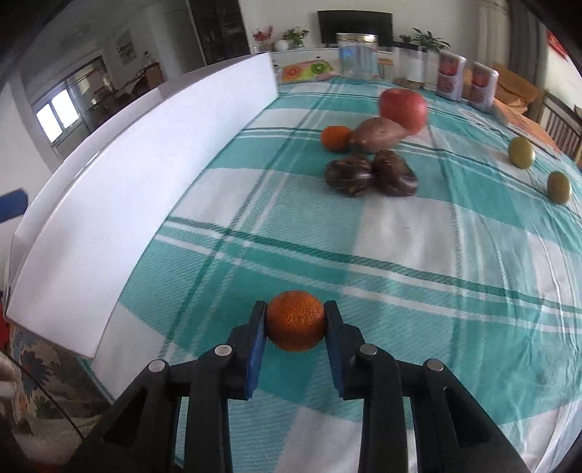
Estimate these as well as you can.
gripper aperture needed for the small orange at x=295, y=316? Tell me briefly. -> The width of the small orange at x=295, y=316 is 2.8 cm.
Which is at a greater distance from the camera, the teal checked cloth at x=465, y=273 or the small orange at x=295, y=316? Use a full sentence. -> Between the teal checked cloth at x=465, y=273 and the small orange at x=295, y=316, the more distant from the lens is the teal checked cloth.
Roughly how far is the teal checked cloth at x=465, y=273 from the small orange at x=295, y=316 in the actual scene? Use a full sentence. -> Taking depth into account, the teal checked cloth at x=465, y=273 and the small orange at x=295, y=316 are 12.5 cm apart.
